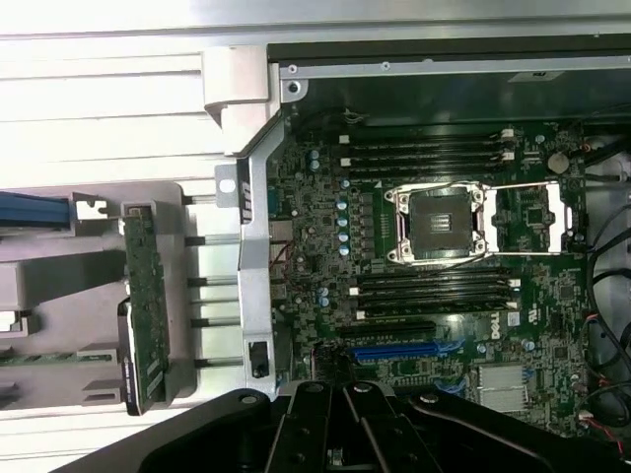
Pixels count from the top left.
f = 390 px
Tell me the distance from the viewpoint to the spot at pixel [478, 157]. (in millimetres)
356 mm
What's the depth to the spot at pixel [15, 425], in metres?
0.375 m
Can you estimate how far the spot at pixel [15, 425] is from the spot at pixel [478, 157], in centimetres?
51.2 cm
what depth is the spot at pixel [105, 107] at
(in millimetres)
367 mm
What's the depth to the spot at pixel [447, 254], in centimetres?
36.0 cm
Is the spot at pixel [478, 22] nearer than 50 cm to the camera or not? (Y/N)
Y
